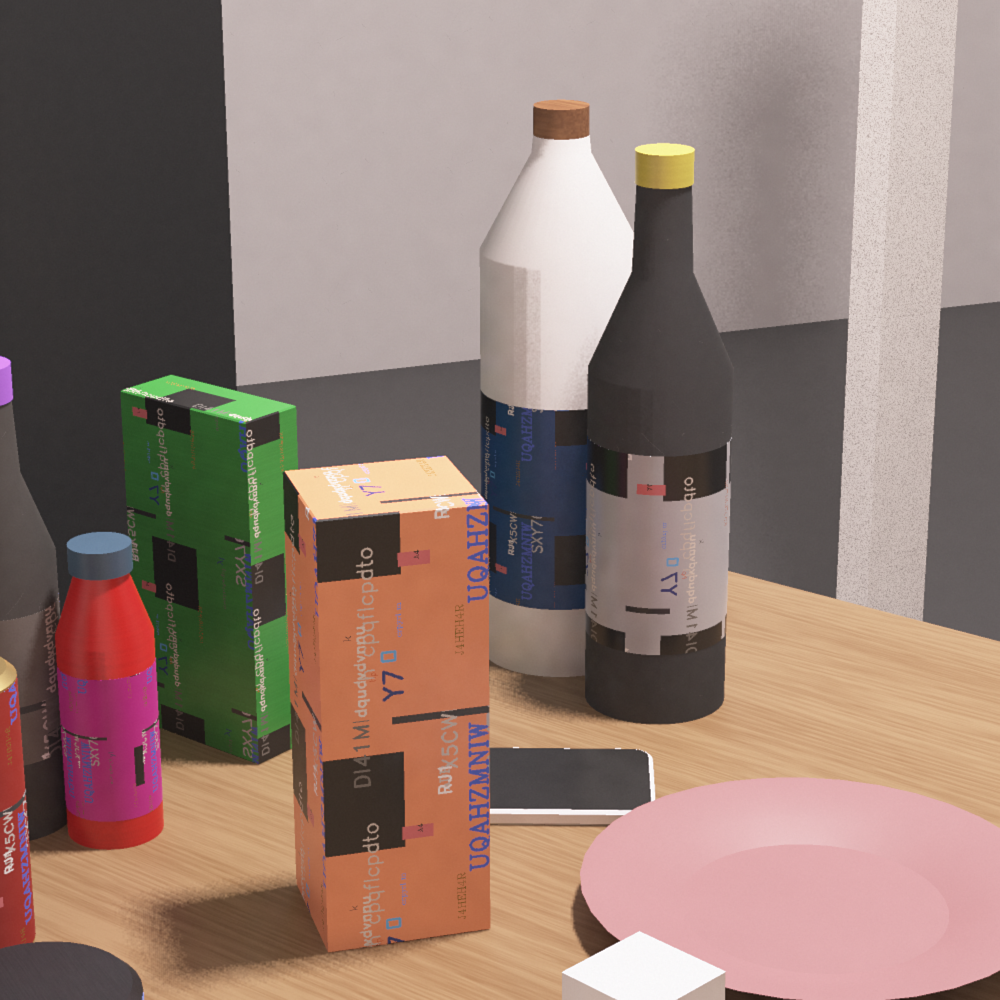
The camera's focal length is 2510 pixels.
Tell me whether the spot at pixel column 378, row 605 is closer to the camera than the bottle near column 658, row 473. yes
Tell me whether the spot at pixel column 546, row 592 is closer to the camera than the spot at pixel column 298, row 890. no
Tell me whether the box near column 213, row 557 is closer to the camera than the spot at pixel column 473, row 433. yes
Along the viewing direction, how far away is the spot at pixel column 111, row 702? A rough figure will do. The spot at pixel column 111, row 702 sits about 1.2 metres away.
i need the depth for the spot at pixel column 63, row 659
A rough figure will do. The spot at pixel column 63, row 659 sits about 1.2 metres away.
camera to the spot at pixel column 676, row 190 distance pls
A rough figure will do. About 1.3 metres.
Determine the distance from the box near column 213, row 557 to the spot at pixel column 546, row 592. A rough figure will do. That's roughly 0.2 metres.
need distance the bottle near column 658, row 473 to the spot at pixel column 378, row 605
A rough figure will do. My estimate is 0.3 metres.
